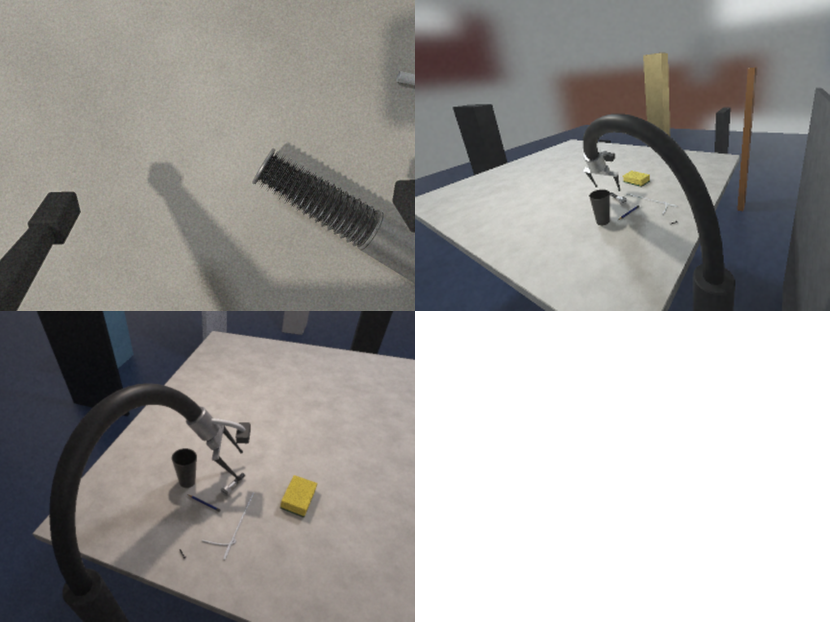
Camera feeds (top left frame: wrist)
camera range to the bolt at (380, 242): 13.6 centimetres
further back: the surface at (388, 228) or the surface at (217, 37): The surface at (217, 37)
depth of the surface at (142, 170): 17.4 centimetres
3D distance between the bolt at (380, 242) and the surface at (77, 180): 12.2 centimetres
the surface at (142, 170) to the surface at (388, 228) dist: 9.7 centimetres
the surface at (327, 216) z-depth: 14.2 centimetres
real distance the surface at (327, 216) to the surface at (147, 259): 7.5 centimetres
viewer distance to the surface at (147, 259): 17.1 centimetres
